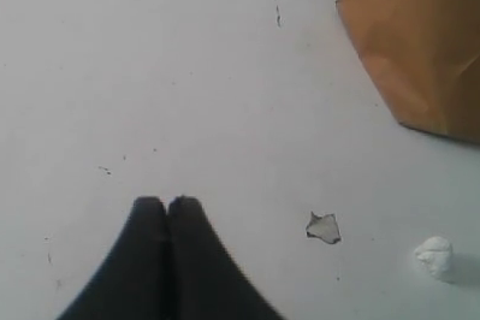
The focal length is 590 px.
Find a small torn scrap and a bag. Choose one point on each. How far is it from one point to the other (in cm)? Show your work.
Small torn scrap: at (321, 226), depth: about 36.5 cm
Bag: at (442, 4), depth: about 39.1 cm
Difference in the image plane: about 16.4 cm
Depth difference = 39.1 - 36.5 = 2.6 cm
Distance = sqrt(difference in the image plane^2 + depth difference^2) = sqrt(16.4^2 + 2.6^2) = 16.6 cm
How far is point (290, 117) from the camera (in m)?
0.43
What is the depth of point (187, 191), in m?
0.37
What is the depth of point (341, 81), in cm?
46.1
